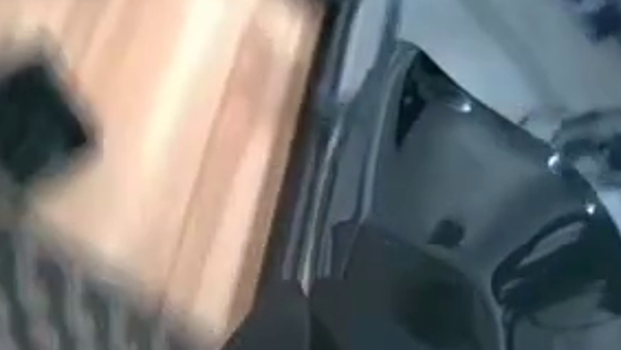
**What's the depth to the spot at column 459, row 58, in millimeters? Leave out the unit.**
2758

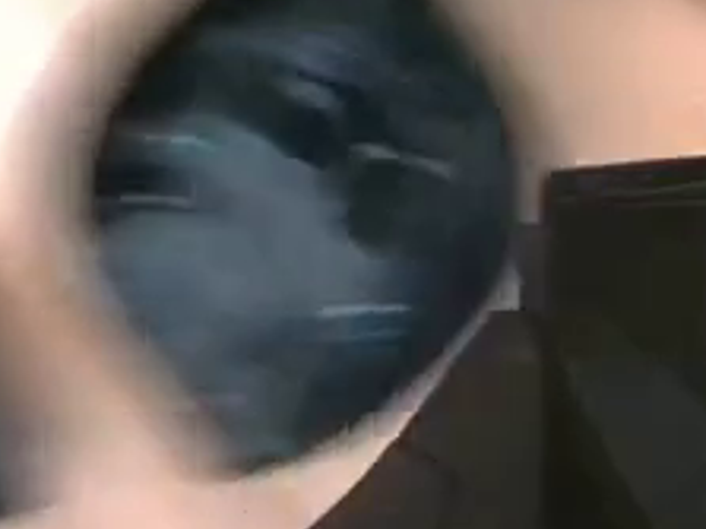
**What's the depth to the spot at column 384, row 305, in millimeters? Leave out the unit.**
193

